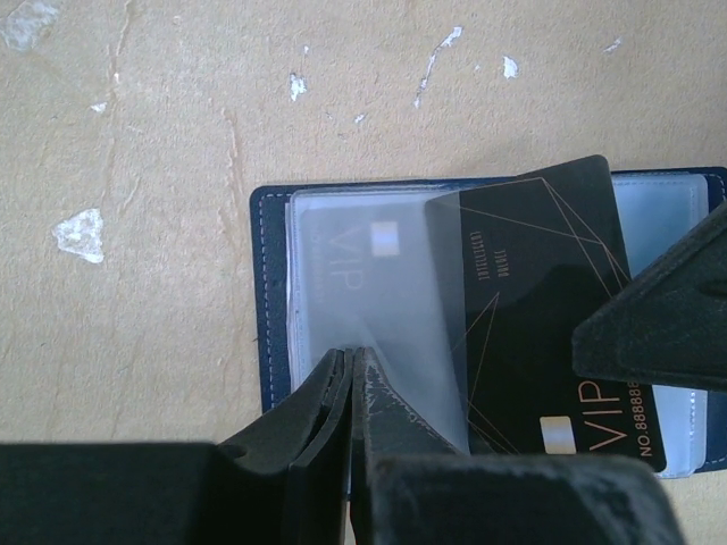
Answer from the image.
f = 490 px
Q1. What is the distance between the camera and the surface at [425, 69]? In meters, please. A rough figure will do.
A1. It's 0.16 meters away.

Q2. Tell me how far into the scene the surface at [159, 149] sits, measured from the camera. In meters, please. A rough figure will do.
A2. It's about 0.16 meters away.

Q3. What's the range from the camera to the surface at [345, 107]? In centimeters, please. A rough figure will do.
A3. Roughly 16 centimeters from the viewpoint.

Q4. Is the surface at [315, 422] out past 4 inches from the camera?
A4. no

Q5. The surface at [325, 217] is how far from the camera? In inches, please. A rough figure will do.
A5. It's 6 inches away.

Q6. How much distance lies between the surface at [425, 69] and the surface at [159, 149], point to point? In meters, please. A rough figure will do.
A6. ~0.09 meters

